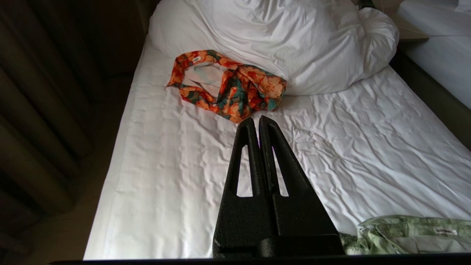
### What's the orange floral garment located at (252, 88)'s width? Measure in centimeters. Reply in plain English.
Around 20.0 centimetres, I'd say.

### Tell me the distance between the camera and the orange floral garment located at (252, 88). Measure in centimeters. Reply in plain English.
About 82.1 centimetres from the camera.

